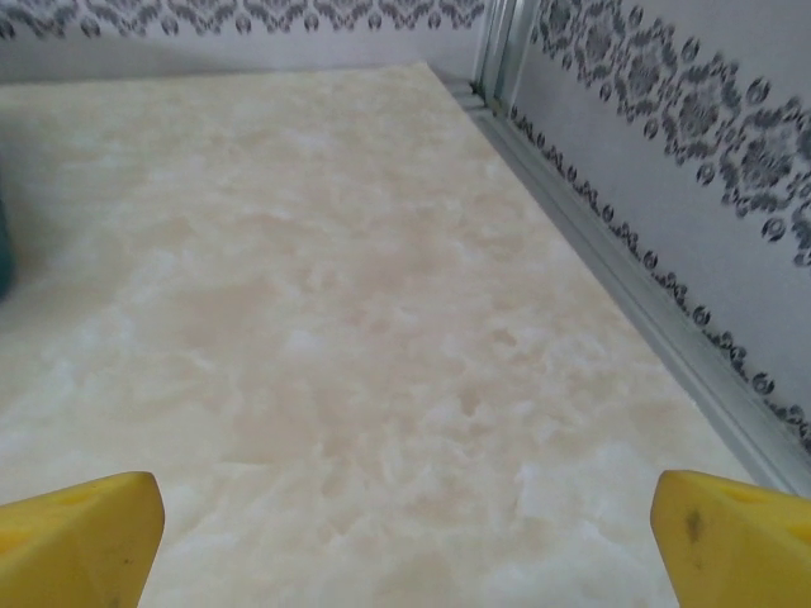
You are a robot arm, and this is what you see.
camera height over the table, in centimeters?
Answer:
21.0cm
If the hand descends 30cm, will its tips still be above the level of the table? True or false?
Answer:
False
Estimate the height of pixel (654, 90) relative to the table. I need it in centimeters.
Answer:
6.7cm
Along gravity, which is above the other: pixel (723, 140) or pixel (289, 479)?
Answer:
Pixel (723, 140)
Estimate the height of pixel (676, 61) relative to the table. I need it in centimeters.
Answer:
8.9cm
